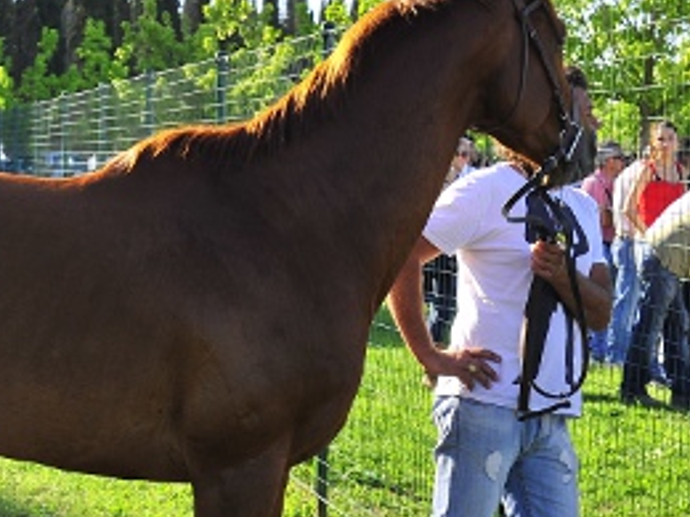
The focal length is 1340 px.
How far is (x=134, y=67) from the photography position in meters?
63.1

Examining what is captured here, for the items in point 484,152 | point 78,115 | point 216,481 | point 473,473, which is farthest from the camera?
point 78,115

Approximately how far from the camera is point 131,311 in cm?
388

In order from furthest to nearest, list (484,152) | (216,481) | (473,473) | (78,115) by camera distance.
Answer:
(78,115), (484,152), (473,473), (216,481)

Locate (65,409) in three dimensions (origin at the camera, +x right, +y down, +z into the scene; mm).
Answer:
(-831, 448, 3893)

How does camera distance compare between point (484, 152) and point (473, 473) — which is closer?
point (473, 473)

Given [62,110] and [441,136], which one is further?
[62,110]

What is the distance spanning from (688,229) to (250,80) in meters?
2.63

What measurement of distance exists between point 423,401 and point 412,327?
4.51m

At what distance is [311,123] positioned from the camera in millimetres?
4240

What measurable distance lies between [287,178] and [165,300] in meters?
0.57

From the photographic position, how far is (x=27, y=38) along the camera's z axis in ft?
247

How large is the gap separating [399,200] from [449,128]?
292mm

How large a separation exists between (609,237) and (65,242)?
8.75 metres

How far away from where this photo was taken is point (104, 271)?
3903 mm

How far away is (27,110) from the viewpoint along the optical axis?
1736cm

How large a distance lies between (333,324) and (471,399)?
2.56ft

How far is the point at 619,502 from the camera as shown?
7.66 m

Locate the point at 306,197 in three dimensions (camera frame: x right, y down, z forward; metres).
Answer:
(-0.12, -0.18, 4.13)

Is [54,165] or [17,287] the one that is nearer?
[17,287]

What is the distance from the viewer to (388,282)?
4283 millimetres

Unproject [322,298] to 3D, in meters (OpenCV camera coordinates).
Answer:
(-0.07, 0.12, 4.02)

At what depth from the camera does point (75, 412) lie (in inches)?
153
